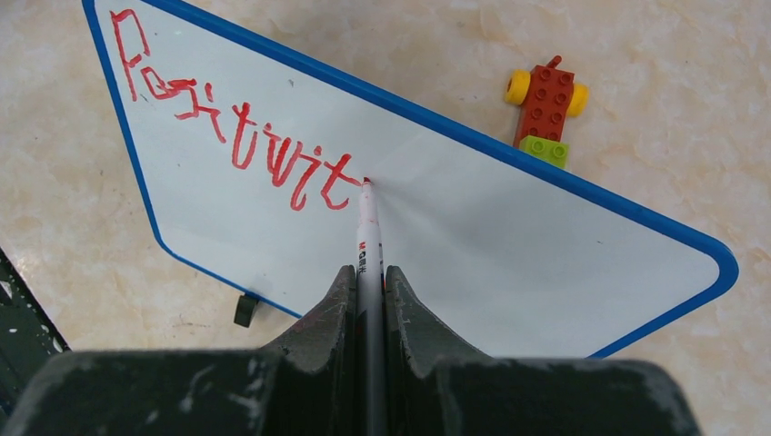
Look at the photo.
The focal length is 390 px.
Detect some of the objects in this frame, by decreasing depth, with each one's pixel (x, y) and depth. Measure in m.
green toy block: [555, 153]; 0.288 m
whiteboard with blue frame: [250, 154]; 0.208 m

